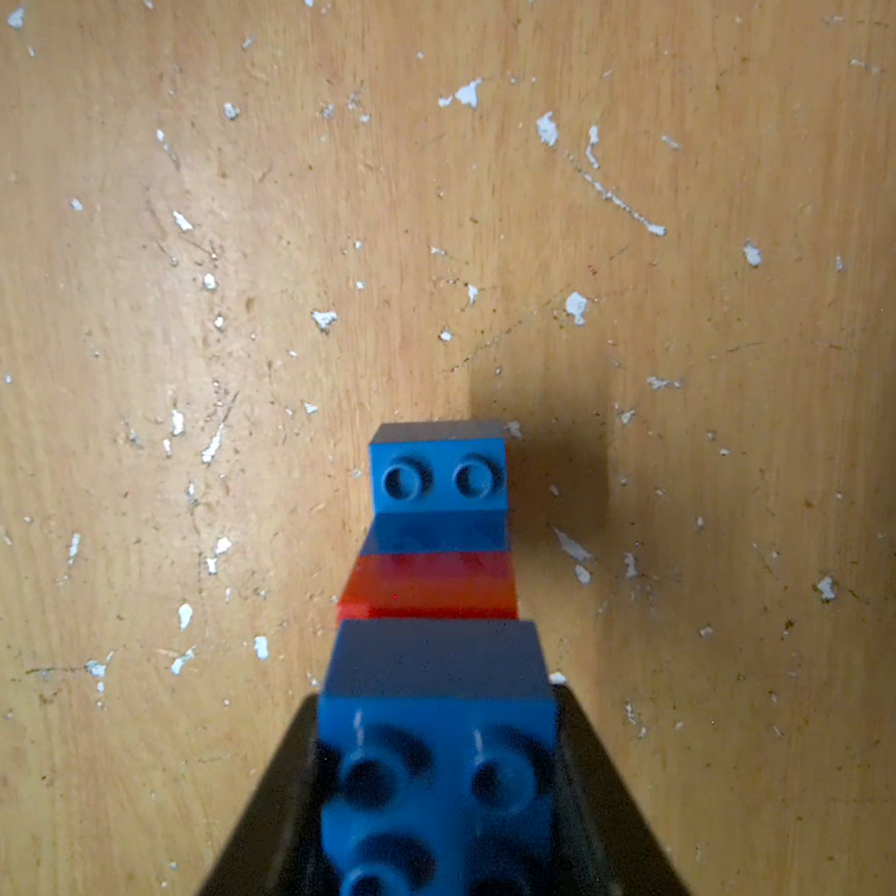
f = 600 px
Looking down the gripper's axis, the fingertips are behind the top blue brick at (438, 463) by 1.9 in.
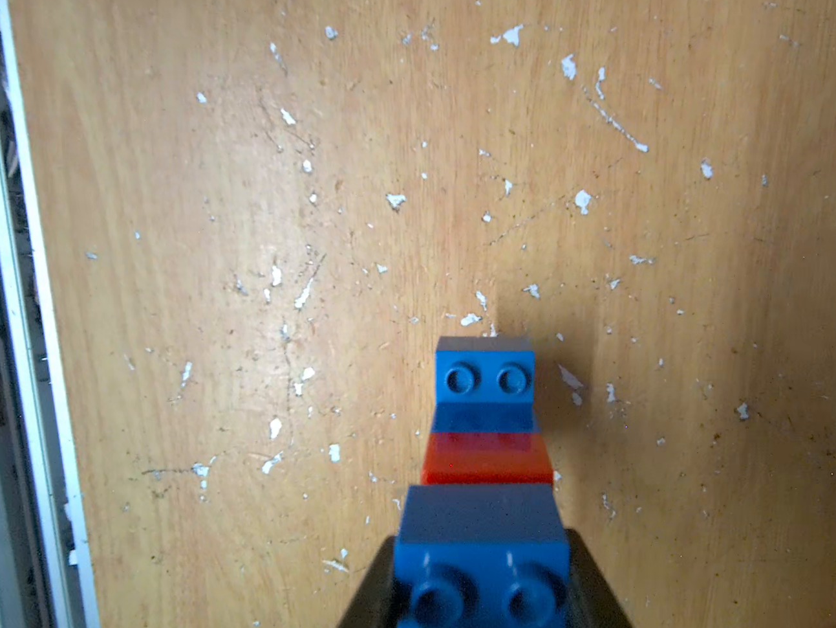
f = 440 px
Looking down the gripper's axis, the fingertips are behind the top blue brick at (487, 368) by 2.0 in.
